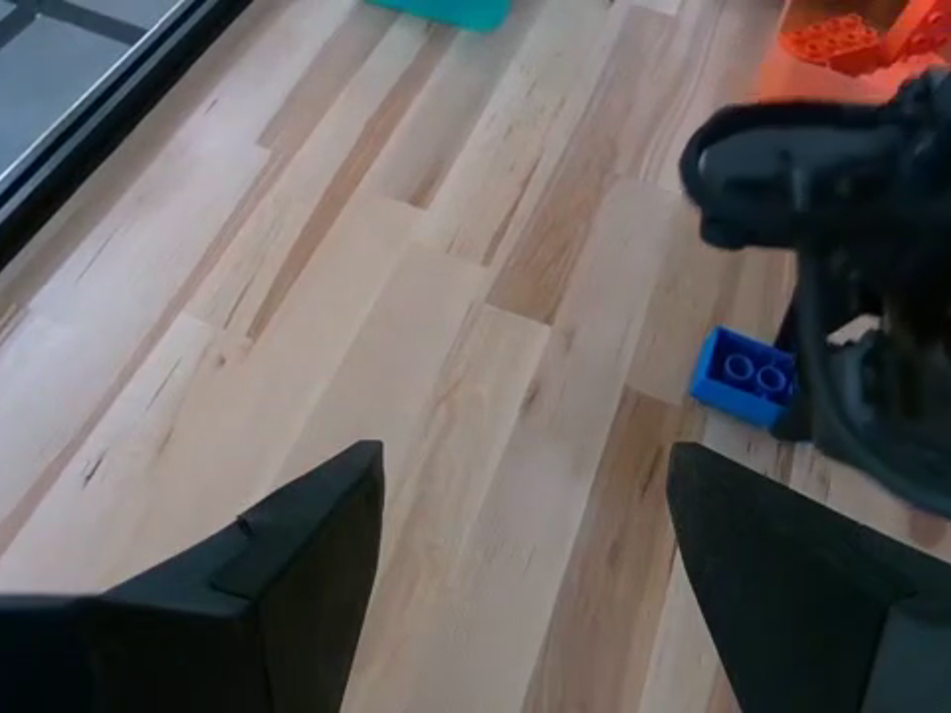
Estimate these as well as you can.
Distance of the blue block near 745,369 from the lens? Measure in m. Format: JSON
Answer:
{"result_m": 0.308}
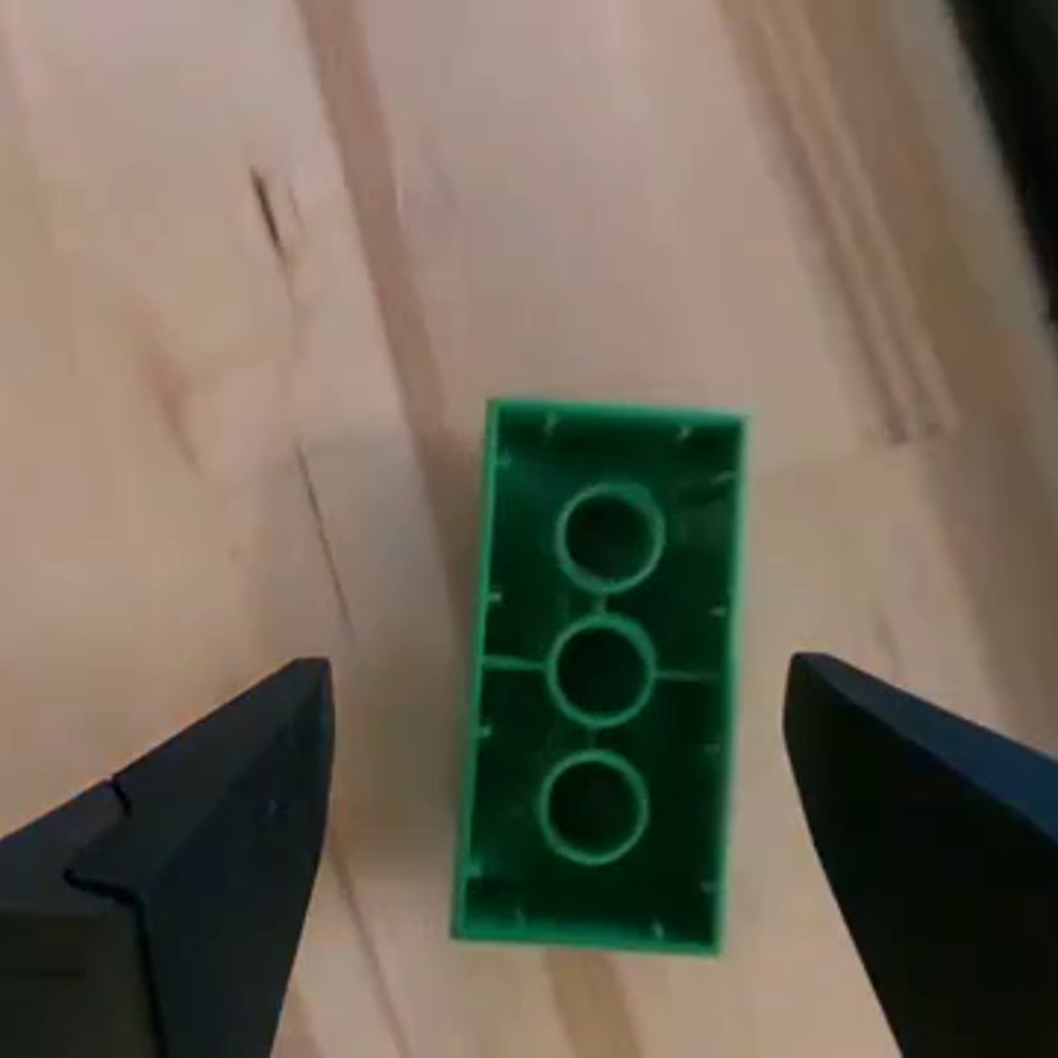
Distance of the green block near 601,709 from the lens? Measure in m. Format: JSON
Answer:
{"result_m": 0.118}
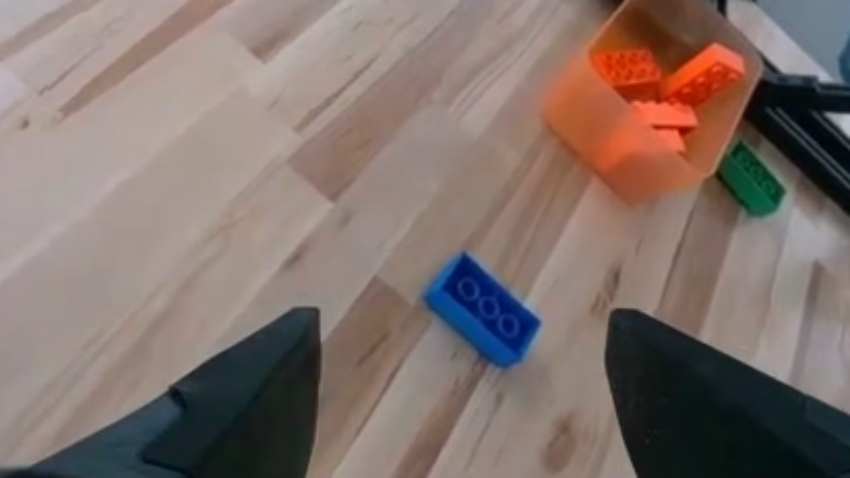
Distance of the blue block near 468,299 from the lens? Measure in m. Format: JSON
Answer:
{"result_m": 0.388}
